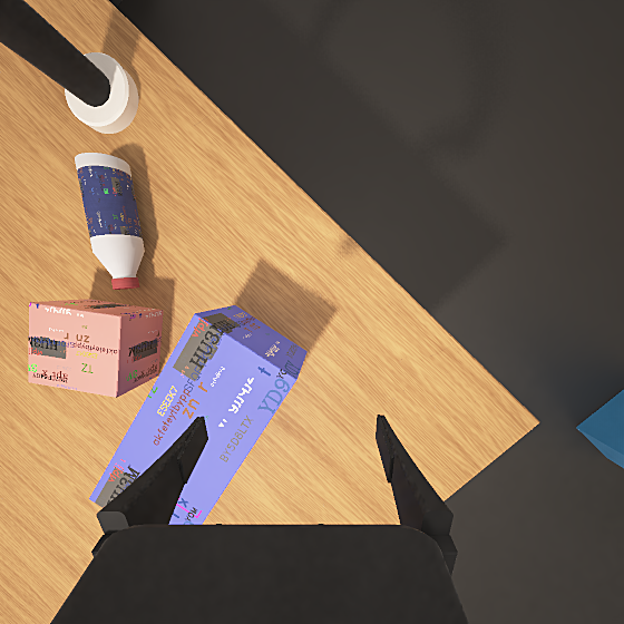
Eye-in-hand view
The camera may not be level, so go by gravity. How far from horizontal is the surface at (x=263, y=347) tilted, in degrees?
90
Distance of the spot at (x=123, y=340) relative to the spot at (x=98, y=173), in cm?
20
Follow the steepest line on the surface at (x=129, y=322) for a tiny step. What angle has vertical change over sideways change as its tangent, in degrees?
90
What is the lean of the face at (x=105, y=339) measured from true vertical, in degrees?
90
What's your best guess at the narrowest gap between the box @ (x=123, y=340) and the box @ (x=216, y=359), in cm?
5
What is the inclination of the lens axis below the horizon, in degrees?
83
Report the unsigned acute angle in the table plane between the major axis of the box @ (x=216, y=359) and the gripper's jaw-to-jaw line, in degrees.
57
